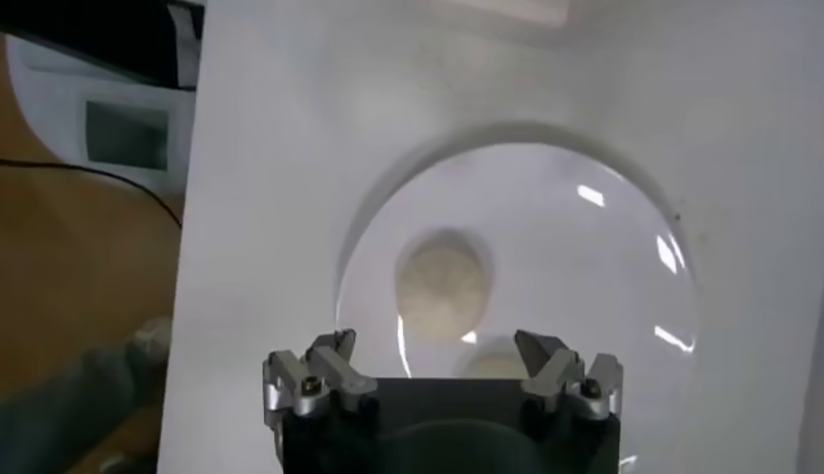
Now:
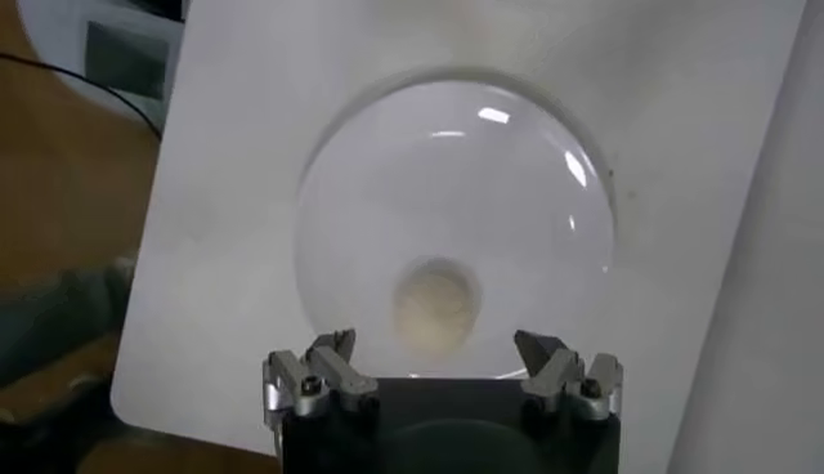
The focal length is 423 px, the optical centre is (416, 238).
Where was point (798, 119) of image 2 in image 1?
out of view
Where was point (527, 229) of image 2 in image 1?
[594, 291]
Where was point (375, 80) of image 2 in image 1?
[407, 148]
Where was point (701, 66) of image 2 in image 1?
[762, 87]
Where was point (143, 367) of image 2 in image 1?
out of view
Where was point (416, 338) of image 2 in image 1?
hidden
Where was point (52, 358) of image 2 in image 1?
[79, 454]
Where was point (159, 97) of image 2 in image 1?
[163, 167]
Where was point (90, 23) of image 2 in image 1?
[88, 103]
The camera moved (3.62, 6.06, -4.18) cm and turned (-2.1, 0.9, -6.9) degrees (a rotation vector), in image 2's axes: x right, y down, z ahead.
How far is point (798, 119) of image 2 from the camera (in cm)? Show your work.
Same point in image 1: out of view, so can't triangulate
Depth by eye ≈ 41.4 cm
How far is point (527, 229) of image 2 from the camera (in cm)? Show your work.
Same point in image 1: (594, 291)
Lens distortion: small
Corrected for the turn = (594, 291) rotated by (2.1, -0.9, 6.9) degrees = (579, 295)
Disparity in y = 295 - 229 = 66 px
Pixels from centre = 295 - 238 = 57 px
Depth = (focal length × move down - pixels from centre × move ahead) / disparity = (423 × 6.06 - 57 × (-4.18)) / 66 = (2563.38 - (-238.26)) / 66 = 2801.64 / 66 = 42.4 cm
